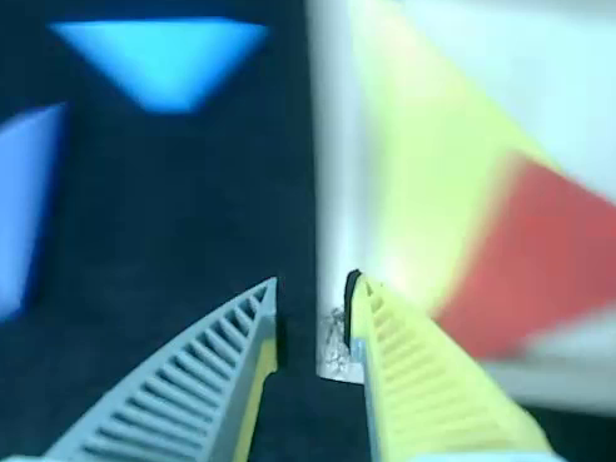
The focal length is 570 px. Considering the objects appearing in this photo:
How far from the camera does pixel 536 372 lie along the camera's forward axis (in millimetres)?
171

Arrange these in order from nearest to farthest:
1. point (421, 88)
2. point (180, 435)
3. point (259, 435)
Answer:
point (180, 435)
point (421, 88)
point (259, 435)

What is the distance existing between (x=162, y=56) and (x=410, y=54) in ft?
0.219

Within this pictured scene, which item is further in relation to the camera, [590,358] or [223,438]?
[590,358]

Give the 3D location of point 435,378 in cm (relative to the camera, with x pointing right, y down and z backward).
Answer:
(2.2, 2.5, -9.8)

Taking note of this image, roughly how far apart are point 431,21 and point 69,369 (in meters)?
0.147

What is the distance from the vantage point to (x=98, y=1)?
6.15 inches

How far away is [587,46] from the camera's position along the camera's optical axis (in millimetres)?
153

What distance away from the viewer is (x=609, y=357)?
17.0 centimetres

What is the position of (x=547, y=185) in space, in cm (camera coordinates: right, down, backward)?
(6.7, -1.3, -15.9)

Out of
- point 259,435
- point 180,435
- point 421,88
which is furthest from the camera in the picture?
point 259,435

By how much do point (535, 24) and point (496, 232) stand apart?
5.7 cm

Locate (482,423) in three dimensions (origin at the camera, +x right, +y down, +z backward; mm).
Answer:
(26, 29, -87)

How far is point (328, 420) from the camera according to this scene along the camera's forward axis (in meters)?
0.176

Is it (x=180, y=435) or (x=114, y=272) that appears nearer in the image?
(x=180, y=435)

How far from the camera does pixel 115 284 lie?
0.171 meters

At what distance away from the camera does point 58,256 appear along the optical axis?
0.170 meters

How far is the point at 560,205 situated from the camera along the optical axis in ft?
0.525

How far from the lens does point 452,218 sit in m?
0.162

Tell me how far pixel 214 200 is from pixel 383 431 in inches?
3.73

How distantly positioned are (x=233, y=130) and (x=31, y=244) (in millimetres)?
66

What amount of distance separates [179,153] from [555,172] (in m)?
0.106

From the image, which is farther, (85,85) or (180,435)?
(85,85)
